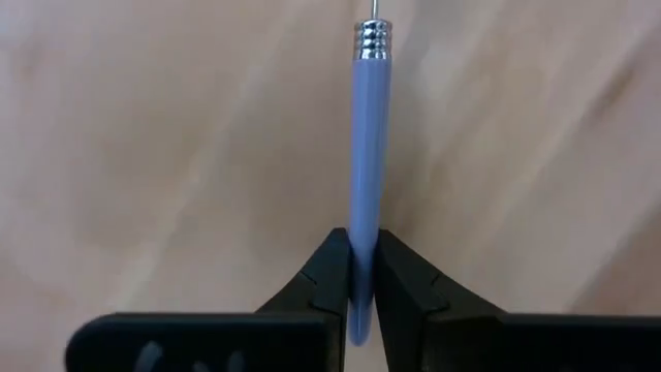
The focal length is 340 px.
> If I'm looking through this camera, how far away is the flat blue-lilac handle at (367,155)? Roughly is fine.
8 cm
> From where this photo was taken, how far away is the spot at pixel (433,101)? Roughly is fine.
8 cm
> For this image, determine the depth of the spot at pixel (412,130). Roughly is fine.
9 cm
